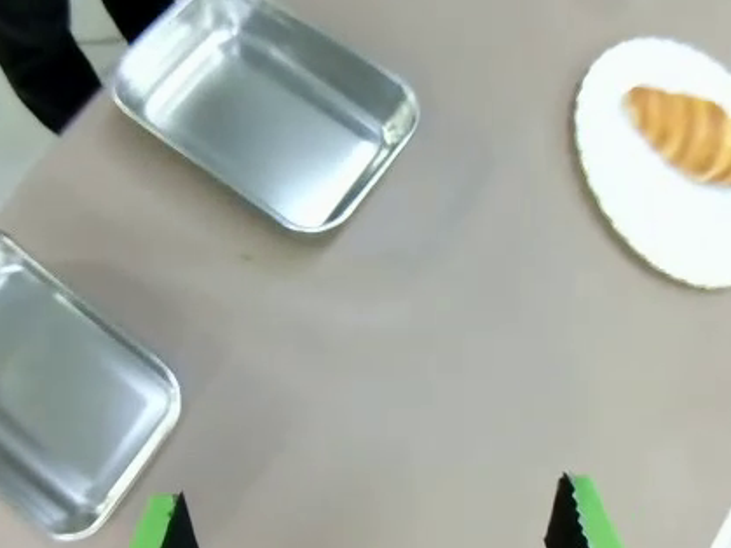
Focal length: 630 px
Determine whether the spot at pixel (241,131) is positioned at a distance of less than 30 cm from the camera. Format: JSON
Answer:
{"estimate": false}
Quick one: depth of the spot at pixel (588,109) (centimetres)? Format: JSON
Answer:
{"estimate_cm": 47.4}
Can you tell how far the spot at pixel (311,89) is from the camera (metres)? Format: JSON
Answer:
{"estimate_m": 0.458}
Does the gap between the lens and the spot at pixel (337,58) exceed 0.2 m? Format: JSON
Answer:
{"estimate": true}
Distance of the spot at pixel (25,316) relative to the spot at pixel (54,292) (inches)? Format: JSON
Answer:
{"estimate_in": 1.2}
